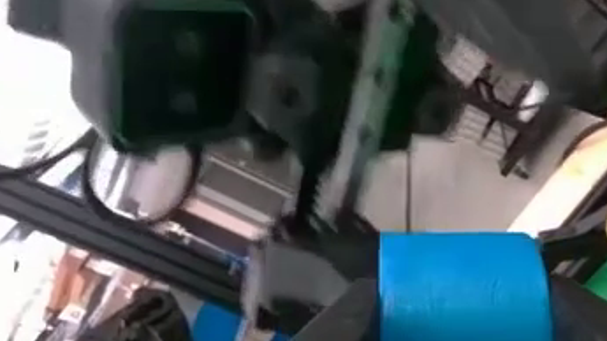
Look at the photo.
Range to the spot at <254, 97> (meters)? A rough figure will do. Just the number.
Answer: 0.19
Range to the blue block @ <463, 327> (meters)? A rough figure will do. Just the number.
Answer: 0.09
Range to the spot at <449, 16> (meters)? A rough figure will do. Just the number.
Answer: 0.12
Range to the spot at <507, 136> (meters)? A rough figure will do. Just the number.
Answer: 2.49
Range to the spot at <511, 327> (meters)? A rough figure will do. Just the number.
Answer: 0.09
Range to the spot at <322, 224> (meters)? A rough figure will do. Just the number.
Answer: 0.20
